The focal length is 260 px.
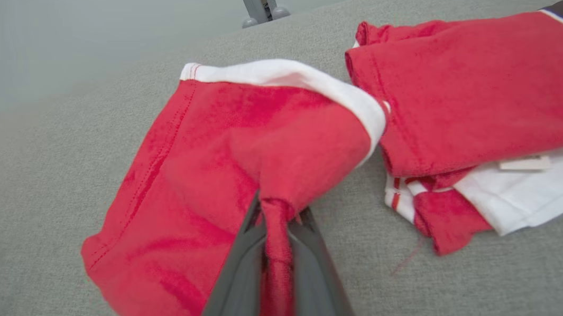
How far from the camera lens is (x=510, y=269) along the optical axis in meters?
0.13

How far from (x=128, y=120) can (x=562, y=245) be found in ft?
1.19

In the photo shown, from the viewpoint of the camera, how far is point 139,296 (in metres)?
0.15

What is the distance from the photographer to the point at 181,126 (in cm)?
18.3

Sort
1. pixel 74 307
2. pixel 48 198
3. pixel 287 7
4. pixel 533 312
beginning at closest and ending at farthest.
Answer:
pixel 533 312 → pixel 74 307 → pixel 48 198 → pixel 287 7

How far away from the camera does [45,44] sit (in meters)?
0.63

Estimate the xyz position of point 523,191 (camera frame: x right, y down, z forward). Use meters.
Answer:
(0.126, 0.017, 0.136)

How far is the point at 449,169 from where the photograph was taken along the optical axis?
0.14 m

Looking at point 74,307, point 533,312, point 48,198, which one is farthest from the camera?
point 48,198

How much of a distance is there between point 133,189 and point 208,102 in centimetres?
8.6

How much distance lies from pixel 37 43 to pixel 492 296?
3.142 ft

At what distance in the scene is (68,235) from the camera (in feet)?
0.70

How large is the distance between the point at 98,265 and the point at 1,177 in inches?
10.19

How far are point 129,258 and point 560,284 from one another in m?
0.23

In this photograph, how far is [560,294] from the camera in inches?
4.80

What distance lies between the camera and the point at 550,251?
0.431ft

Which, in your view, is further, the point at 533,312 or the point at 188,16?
the point at 188,16

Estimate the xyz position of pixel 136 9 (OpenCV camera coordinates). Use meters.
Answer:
(-0.330, -0.337, 0.561)

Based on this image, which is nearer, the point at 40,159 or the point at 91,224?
the point at 91,224

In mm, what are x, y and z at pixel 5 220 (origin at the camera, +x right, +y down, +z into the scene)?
(-281, 65, 248)

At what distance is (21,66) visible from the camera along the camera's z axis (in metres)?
0.68

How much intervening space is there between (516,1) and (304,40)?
213mm
